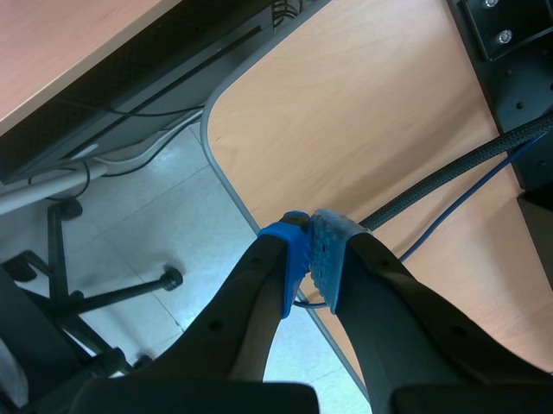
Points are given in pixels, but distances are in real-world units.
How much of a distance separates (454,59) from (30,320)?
839mm

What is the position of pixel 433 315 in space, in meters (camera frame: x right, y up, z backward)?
(0.032, -0.021, -0.070)

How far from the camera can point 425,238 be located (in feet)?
1.11

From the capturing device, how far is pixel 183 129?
1001mm

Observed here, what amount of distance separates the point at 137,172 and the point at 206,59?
64.7cm

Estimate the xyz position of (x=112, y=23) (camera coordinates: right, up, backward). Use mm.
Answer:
(-147, 168, -297)

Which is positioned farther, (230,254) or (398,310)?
(230,254)

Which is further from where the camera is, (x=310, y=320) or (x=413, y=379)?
(x=310, y=320)

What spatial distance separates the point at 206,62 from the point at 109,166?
665 millimetres

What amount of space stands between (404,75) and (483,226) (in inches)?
6.65

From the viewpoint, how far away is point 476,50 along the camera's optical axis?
0.28 metres

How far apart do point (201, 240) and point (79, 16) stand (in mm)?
858

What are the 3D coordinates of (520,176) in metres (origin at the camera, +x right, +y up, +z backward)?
(0.226, 0.035, -0.315)

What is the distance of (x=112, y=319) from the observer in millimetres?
1201

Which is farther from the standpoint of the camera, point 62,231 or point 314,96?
point 62,231

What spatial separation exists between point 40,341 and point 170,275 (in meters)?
0.44

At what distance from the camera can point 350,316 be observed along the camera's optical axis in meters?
0.10

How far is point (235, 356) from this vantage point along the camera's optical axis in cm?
6.1

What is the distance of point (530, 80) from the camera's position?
0.953 feet

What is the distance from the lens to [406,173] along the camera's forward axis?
321 mm

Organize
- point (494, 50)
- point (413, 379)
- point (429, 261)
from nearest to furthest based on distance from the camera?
point (413, 379), point (494, 50), point (429, 261)

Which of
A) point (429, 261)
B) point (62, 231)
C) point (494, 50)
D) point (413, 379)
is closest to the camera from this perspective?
point (413, 379)

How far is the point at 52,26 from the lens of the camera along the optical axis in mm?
298
